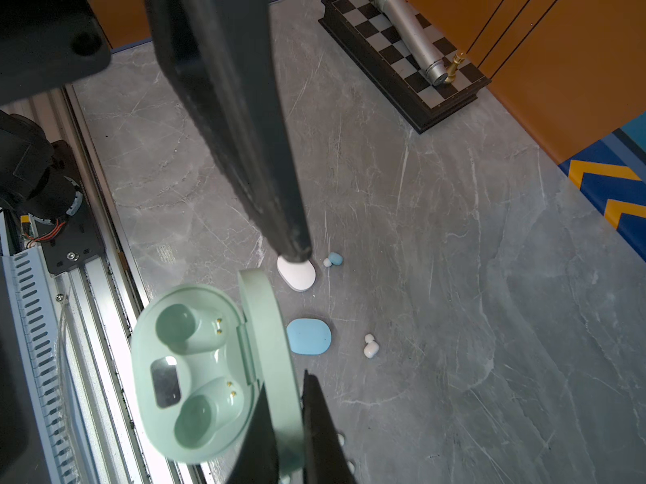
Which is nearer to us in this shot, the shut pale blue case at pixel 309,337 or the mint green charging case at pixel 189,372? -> the mint green charging case
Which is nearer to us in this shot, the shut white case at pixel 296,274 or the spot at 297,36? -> the shut white case at pixel 296,274
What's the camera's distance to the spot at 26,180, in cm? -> 26.5 centimetres
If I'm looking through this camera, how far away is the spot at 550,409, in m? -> 0.399 metres
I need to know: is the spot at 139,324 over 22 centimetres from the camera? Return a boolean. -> false
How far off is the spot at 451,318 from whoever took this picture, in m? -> 0.413 metres
